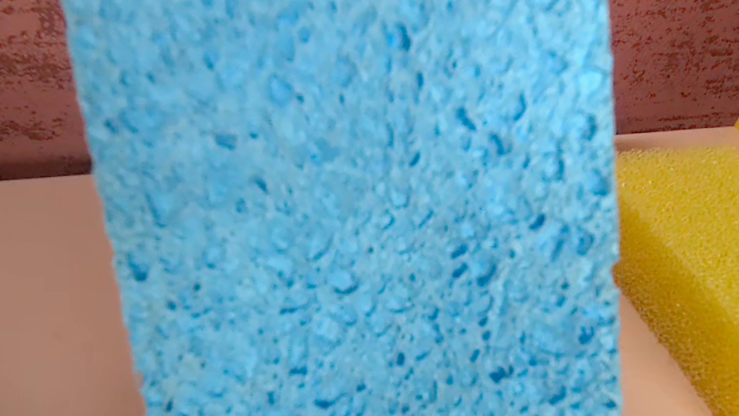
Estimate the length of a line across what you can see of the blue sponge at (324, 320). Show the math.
Physical span: about 6.7 cm
Endpoints: (130, 334), (616, 299)
Span in pixels = sqrt((616 - 130)^2 + (334 - 299)^2) = 487 px
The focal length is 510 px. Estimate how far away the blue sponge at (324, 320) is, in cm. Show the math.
Distance from the camera = focal length * physical span / span in pixels = 510 * 6.7 / 487 = 7.0 cm
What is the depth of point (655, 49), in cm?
40.8
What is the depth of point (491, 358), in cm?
7.1
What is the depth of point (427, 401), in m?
0.072
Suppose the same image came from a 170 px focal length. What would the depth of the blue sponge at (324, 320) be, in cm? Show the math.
Distance from the camera = focal length * physical span / span in pixels = 170 * 6.7 / 487 = 2.3 cm
